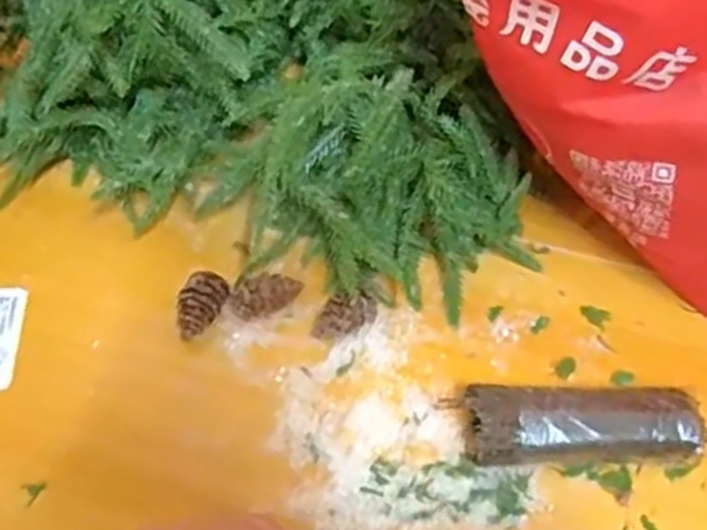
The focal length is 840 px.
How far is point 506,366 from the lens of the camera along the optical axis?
0.44 m

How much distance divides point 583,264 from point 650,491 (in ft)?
0.44

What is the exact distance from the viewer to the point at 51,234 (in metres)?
0.48

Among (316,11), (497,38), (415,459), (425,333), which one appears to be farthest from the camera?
(316,11)

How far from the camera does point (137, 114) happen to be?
0.48 m

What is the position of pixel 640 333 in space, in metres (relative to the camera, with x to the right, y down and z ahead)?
(0.154, 0.037, 0.449)

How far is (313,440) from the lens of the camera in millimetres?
406

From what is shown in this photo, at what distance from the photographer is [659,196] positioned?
0.39 meters

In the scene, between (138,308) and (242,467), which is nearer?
(242,467)

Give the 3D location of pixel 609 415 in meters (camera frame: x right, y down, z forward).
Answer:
(0.119, 0.070, 0.390)

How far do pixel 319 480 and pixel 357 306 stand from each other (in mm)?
89

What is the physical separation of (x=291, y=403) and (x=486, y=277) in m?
0.13

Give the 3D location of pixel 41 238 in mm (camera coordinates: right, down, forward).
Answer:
(-175, -15, 478)

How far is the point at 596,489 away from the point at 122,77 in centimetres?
31.7

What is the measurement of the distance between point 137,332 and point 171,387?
0.128 feet

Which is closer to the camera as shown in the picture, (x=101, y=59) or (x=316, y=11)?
(x=101, y=59)

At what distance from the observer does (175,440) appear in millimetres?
408

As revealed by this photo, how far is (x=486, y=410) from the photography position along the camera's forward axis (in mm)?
389

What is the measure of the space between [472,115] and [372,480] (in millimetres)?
199

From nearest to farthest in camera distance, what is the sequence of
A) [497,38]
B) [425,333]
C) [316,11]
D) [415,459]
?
1. [497,38]
2. [415,459]
3. [425,333]
4. [316,11]

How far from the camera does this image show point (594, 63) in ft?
1.14

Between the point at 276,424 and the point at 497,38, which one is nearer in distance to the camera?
the point at 497,38

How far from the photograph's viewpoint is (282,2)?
503 millimetres
